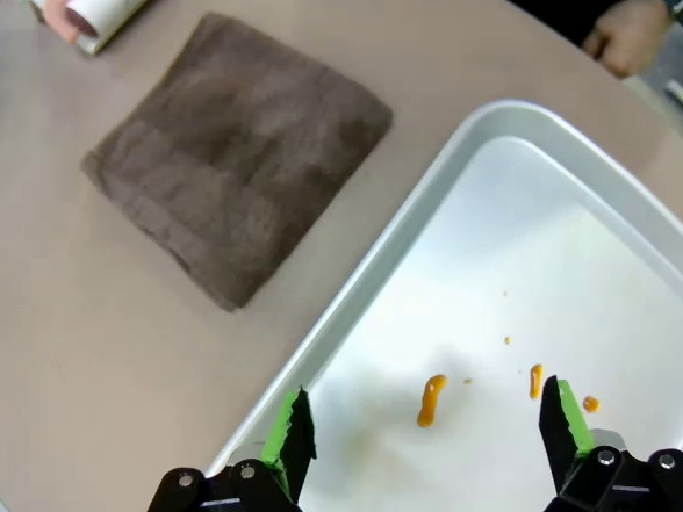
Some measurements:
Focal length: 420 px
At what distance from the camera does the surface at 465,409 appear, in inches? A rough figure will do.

9

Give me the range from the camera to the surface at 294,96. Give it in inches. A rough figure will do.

10

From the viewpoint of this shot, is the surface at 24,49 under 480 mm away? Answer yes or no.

yes

